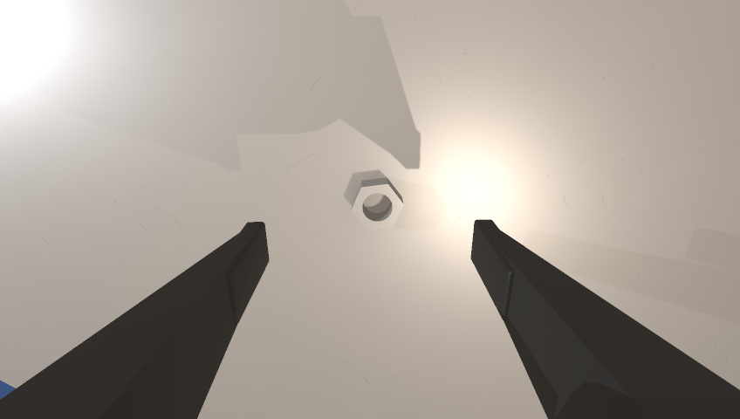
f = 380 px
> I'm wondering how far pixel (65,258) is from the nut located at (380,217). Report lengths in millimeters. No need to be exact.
199
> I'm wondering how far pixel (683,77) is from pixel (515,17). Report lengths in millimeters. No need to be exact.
97
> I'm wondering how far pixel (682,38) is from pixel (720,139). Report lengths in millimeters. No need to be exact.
62
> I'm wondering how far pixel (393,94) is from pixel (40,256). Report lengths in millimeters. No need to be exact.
239
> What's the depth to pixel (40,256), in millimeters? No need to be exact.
237
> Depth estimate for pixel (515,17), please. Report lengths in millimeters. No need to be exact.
191
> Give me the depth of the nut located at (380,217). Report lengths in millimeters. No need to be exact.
219
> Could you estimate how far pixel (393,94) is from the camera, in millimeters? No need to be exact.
204
